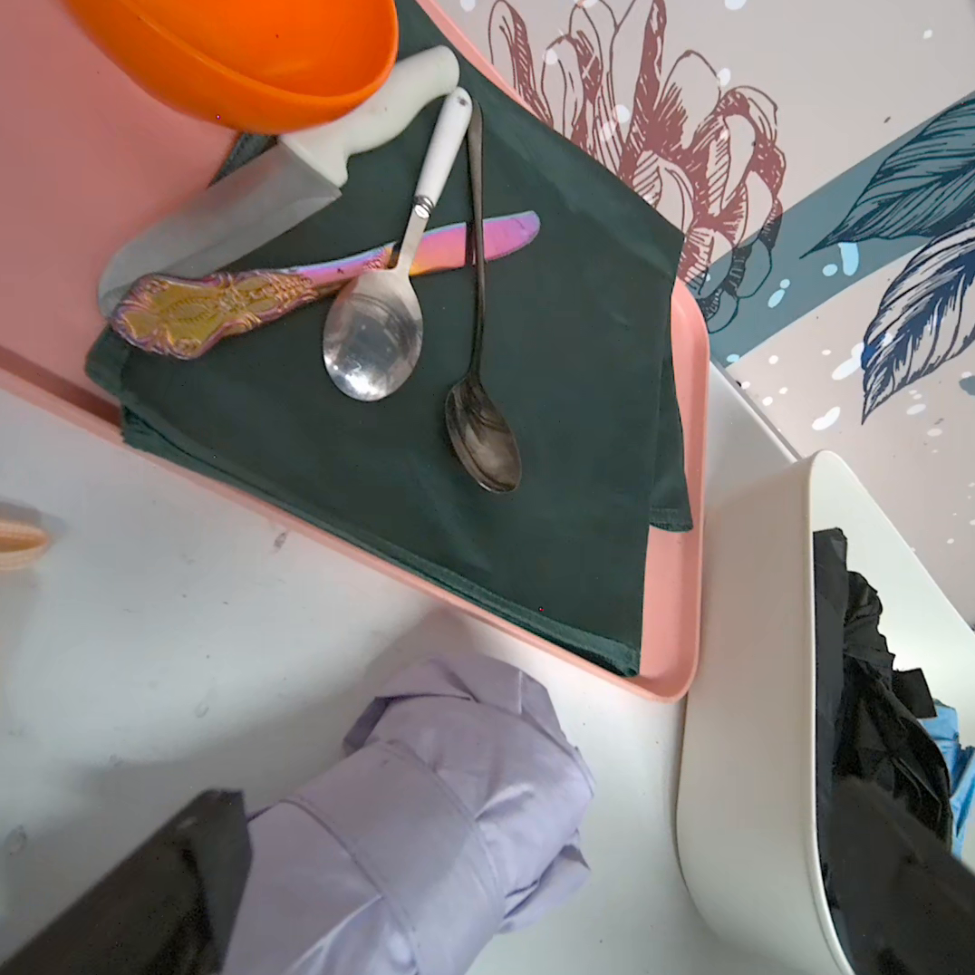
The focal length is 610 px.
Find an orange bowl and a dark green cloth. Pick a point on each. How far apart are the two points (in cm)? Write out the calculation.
Orange bowl: at (252, 27), depth ≈ 21.4 cm
Dark green cloth: at (542, 552), depth ≈ 27.5 cm
Gap in the image plane ≈ 20.7 cm
Depth gap = 27.5 - 21.4 = 6.1 cm
Total distance = sqrt(gap in the image plane^2 + depth gap^2) = sqrt(20.7^2 + 6.1^2) = 21.6 cm
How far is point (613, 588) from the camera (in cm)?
29.5
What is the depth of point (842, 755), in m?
0.327
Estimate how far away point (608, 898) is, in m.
0.261
